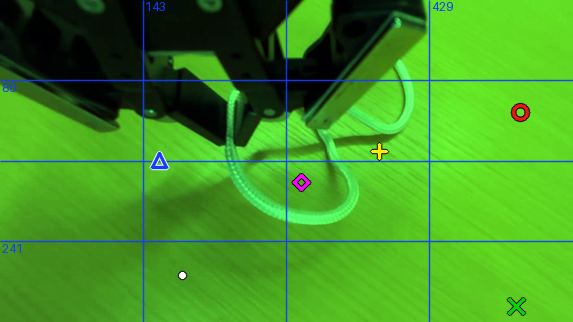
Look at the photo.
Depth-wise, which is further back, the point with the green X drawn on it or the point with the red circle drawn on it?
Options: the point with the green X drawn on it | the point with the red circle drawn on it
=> the point with the red circle drawn on it
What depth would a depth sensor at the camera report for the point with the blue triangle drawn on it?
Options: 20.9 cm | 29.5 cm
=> 20.9 cm
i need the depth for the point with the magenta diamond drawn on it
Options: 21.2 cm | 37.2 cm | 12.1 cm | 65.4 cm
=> 21.2 cm
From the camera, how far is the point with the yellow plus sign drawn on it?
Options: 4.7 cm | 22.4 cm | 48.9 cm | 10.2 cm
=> 22.4 cm
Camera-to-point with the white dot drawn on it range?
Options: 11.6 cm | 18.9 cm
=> 18.9 cm
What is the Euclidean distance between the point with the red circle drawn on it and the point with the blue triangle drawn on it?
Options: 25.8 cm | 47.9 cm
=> 25.8 cm
